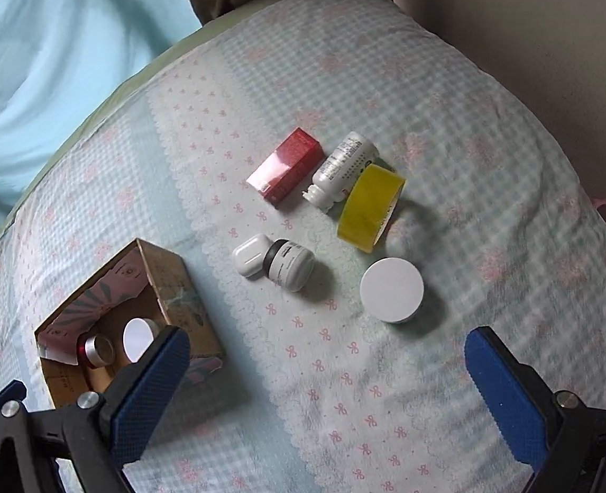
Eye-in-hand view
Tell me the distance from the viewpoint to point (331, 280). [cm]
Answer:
40.3 cm
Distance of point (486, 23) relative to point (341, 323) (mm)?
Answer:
629 mm
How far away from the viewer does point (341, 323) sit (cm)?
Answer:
38.6 cm
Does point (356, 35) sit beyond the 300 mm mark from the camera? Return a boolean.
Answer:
True
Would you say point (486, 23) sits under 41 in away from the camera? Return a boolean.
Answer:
True
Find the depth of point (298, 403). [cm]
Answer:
37.2 cm
